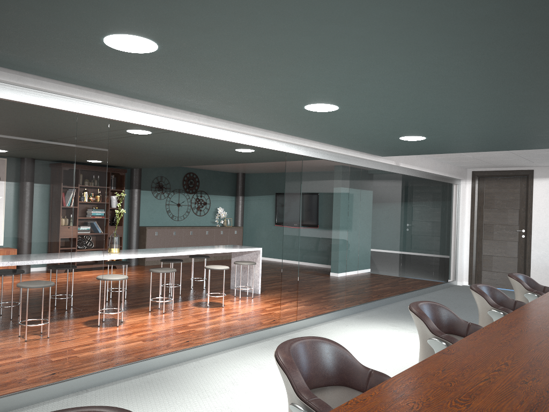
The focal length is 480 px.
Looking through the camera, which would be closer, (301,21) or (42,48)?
(301,21)

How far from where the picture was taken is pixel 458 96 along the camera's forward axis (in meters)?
2.98

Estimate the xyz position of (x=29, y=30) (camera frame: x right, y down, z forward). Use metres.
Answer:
(-1.09, -0.78, 2.11)

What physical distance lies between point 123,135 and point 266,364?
294 cm

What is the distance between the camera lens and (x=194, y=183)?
37.9 ft

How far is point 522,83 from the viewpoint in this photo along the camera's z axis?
2.66 metres

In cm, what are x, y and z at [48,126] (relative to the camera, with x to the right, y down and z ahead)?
(-144, -51, 304)

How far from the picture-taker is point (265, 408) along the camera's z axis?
3058 millimetres

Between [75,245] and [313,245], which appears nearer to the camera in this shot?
[75,245]

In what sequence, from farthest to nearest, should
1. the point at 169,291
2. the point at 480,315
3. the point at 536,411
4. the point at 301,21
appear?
the point at 169,291 → the point at 480,315 → the point at 301,21 → the point at 536,411

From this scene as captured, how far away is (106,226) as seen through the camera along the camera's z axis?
9.28 metres

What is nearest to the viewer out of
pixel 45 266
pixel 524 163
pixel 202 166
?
pixel 45 266

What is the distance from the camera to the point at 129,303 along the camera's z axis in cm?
614

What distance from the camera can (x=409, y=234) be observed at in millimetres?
7284

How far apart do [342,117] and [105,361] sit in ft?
9.01

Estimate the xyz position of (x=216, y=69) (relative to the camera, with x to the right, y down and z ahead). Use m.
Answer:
(-0.32, -0.75, 2.60)

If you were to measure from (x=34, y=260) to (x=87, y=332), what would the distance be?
2.13ft

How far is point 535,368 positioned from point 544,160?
6419 mm

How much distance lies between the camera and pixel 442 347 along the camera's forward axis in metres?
2.48

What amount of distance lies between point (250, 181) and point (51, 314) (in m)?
9.60

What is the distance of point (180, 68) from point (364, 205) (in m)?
4.03

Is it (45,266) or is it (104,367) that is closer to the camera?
(45,266)

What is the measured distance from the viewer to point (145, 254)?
18.4ft
